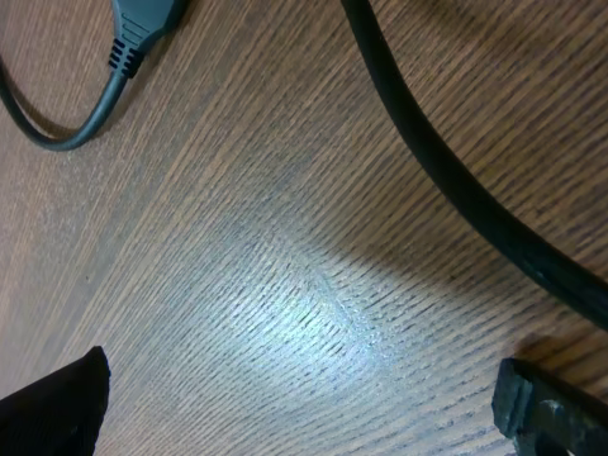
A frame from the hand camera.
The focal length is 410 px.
What's the approach-axis offset to the plug at pixel (141,33) from the fingertips in inches? Reply in plain English.
Something like 2.9in.
The plug at pixel (141,33) sits on which side of the fingers, left or right? Reply in plain English.
Left!
Vertically, in the tool's frame, how far is it from the tool tip's line to the plug at pixel (141,33) in inches? Reply in plain English.
Just 2.9in up.
